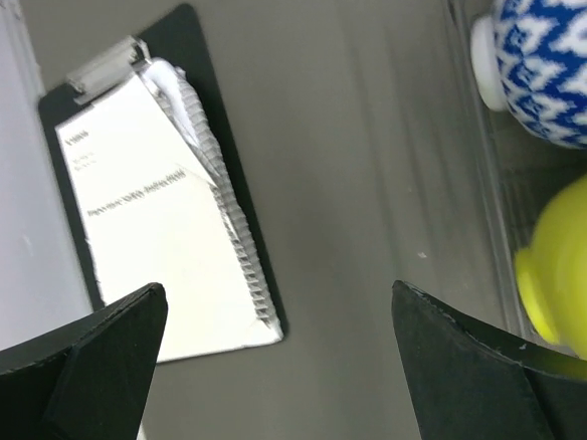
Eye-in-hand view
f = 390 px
Prompt: What's the remaining forward stroke to the blue-patterned bowl at (532, 46)? In cm, please. Round it.
Response: Roughly 8 cm

Prompt: How far is the blue-patterned bowl at (532, 46) displaced sideways from the gripper fingers? In cm, please. Round it.
Response: Right: 10 cm

